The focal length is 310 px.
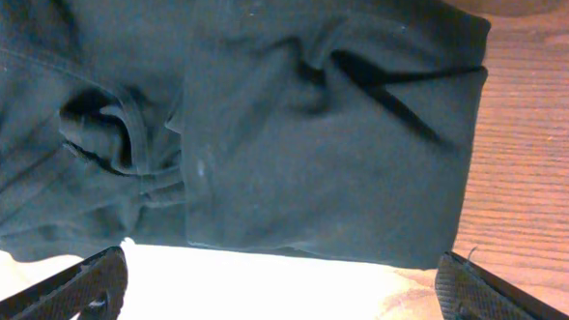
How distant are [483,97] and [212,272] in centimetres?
24.0

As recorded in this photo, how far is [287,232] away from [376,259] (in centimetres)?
6.3

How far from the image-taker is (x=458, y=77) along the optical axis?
17.6cm

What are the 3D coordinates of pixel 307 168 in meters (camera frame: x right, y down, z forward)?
(0.014, 0.005, 0.197)

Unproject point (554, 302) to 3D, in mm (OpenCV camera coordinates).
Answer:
(198, 105, 231)

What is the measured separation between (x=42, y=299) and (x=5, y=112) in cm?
20.6

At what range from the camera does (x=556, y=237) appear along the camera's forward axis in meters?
0.22

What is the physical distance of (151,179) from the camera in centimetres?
21.2

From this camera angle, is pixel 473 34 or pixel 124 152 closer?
pixel 473 34

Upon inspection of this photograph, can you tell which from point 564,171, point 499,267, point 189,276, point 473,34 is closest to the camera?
point 473,34

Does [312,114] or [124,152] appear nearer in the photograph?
[312,114]

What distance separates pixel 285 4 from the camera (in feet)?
0.58

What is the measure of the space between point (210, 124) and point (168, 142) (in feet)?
0.11

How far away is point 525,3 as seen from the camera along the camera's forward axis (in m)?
0.18

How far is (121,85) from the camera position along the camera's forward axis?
21.5 cm

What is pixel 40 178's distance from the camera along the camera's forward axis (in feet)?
0.68

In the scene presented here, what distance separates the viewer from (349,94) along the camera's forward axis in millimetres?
183

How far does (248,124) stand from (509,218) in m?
0.19

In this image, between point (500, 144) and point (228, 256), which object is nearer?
point (500, 144)

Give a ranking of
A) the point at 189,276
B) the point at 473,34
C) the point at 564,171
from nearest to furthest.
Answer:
the point at 473,34 < the point at 564,171 < the point at 189,276

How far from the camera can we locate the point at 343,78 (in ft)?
0.60

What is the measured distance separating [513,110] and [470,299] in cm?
16.7

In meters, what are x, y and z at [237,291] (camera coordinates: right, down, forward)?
(-0.040, 0.112, 0.267)
